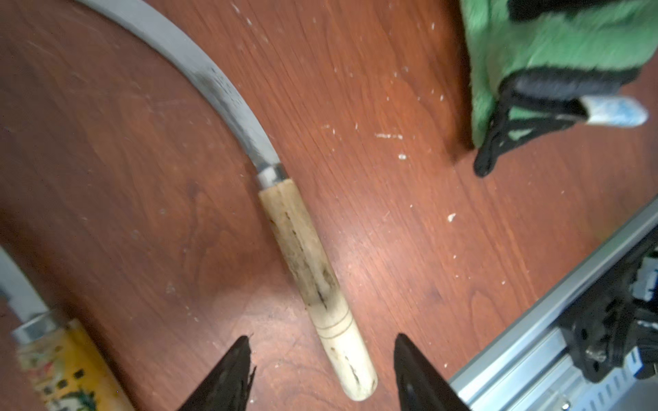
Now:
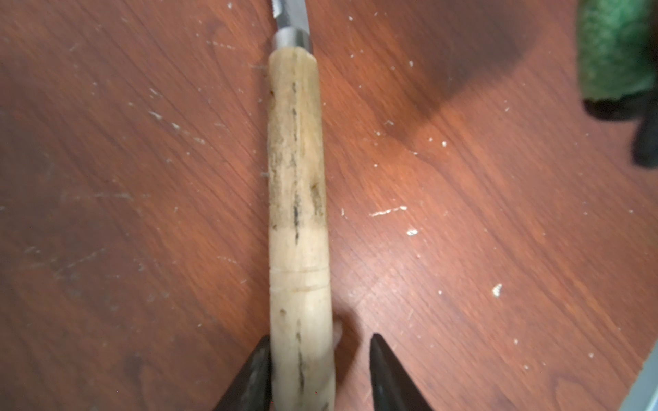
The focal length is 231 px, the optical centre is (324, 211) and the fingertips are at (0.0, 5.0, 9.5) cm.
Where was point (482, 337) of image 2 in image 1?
[432, 246]
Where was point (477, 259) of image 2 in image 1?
[443, 191]
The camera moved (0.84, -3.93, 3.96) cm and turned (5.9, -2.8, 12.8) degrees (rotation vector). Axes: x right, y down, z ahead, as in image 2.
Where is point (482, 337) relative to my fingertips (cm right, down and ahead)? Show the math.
Match in image 1: (432, 246)
Lens distortion: small
Without the rotation = (432, 246) rotated by (-5.9, 2.8, -12.8) degrees = (456, 244)
Shift in y = 244 - 337 = -93 px
Pixels from centre = 244 - 211 = 33 px
Depth = (focal length · move down - pixels from centre · move ahead) / shift = (231 · (-3.93) - 33 · 3.96) / (-93) = (-907.83 - 130.68) / (-93) = -1038.51 / (-93) = 11.2 cm
Right of the camera ≈ 7.7 cm
Down from the camera ≈ 5.7 cm
Offset = (right, down, depth) - fingertips = (7.7, 5.7, 11.2) - (0.0, 5.0, 9.5) = (7.7, 0.7, 1.7) cm
Between the fingers? no
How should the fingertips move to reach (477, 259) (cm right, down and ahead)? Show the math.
Match in image 1: (443, 191)
Lens distortion: small
Without the rotation = (443, 191) rotated by (-5.9, 2.8, -12.8) degrees = (451, 187)
Shift in y = 187 - 259 = -72 px
Pixels from centre = 187 - 211 = -24 px
Depth = (focal length · move down - pixels from centre · move ahead) / shift = (231 · (-3.93) - (-24) · 3.96) / (-72) = (-907.83 - (-95.04)) / (-72) = -812.79 / (-72) = 11.3 cm
Right of the camera = (x - centre x) · depth / focal length = (477 - 324) · 11.3 / 231 = 7.5 cm
Down from the camera = (y - centre y) · depth / focal length = (259 - 211) · 11.3 / 231 = 2.3 cm
Offset = (right, down, depth) - fingertips = (7.5, 2.3, 11.3) - (0.0, 5.0, 9.5) = (7.5, -2.7, 1.8) cm
Between the fingers? no
